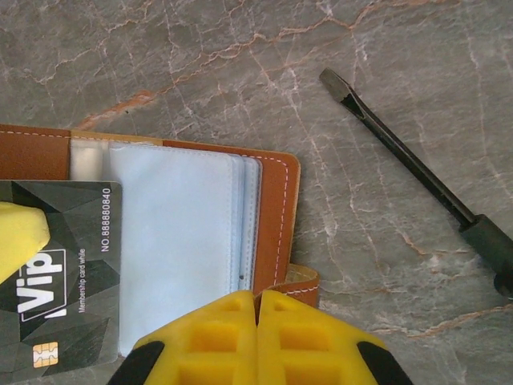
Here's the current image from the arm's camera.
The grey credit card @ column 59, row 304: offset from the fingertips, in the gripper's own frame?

The TCP reaches the grey credit card @ column 59, row 304 after a tool-frame translation of 3.2 inches to the left, 0.9 inches down and 0.9 inches forward.

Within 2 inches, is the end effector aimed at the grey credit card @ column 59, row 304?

Nope.

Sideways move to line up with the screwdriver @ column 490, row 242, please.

The side-to-side move that centers the gripper on the screwdriver @ column 490, row 242 is 2.6 inches to the right.

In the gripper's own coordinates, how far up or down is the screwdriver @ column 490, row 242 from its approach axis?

In the tool frame, the up-or-down offset from the tool line to the screwdriver @ column 490, row 242 is 0.8 inches up.

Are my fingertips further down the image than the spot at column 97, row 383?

Nope.

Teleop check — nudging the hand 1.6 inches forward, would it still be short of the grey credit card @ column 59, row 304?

Nope.

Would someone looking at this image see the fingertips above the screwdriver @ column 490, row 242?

Nope.

